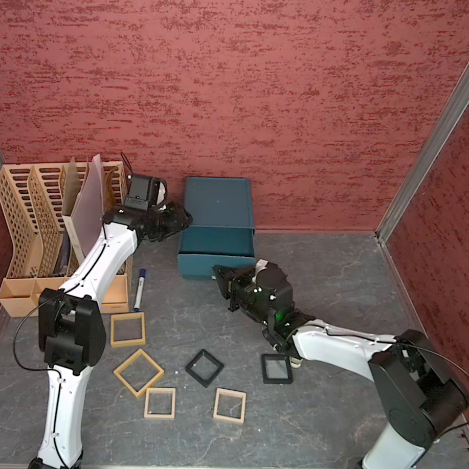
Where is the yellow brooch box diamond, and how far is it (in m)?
(138, 371), 0.929 m
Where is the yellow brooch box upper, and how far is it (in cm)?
(126, 330), 100.5 cm
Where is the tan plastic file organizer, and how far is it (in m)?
(45, 253), 1.066 m
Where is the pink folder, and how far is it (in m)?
(90, 203), 0.940 m
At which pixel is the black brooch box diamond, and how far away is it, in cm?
(205, 383), 91.3 cm
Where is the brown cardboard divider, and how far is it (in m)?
(71, 183), 0.969 m
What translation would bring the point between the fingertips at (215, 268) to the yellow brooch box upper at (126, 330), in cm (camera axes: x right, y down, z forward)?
-23.5, 16.9, 11.8
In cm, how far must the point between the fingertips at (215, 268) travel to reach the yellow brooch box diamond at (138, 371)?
32.5
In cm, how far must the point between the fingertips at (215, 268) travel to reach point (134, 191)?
26.9
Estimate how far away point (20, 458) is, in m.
0.803
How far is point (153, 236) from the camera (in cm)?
89.5
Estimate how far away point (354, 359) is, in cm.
55.8
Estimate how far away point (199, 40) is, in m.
0.814
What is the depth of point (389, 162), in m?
1.073
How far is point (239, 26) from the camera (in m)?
0.791
